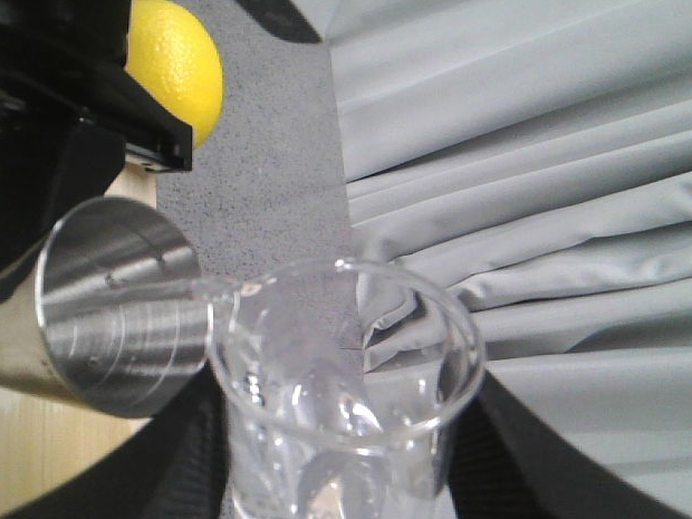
closest to cam between point (373, 313) and point (420, 458)?
Options: point (420, 458) | point (373, 313)
-> point (420, 458)
Between point (322, 382) and point (125, 452), which is further from where the shot was taken?
Options: point (125, 452) | point (322, 382)
-> point (322, 382)
Point (556, 435) or point (327, 133), farther from camera?
Options: point (556, 435) | point (327, 133)
-> point (327, 133)
Estimate the distance between the camera and point (241, 378).
Options: 48 millimetres | 23 millimetres | 103 millimetres
-> 103 millimetres
Tell me the distance between point (241, 378) and point (556, 435).
Options: 55 millimetres | 38 millimetres
-> 55 millimetres
